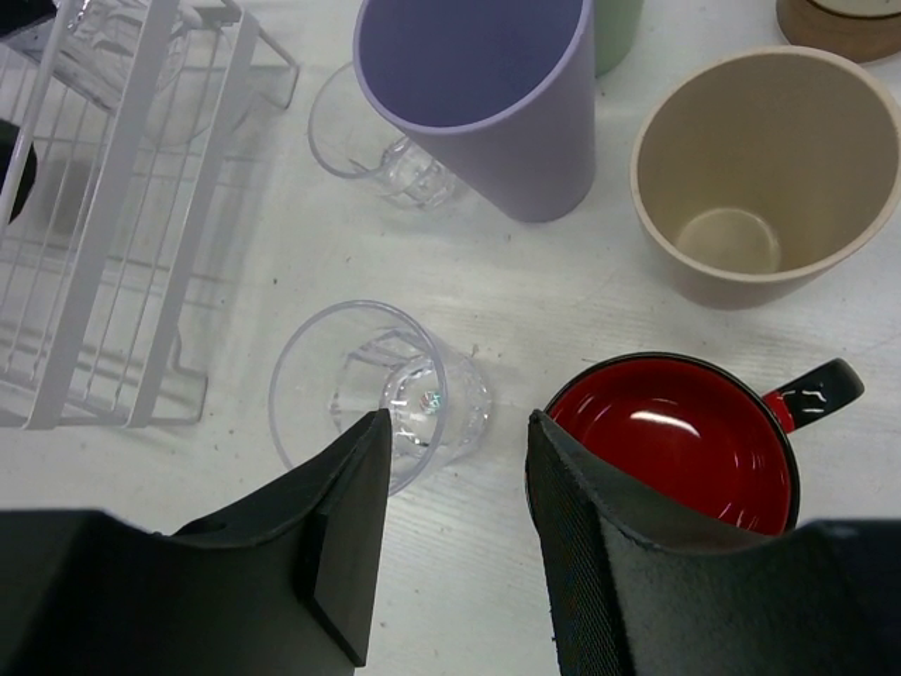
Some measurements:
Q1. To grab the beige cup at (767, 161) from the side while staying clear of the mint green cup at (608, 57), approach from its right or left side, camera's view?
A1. right

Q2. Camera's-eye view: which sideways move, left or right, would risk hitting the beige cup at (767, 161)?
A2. right

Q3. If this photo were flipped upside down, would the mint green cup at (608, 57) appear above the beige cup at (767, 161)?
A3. no

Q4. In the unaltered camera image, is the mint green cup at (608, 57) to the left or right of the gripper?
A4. right

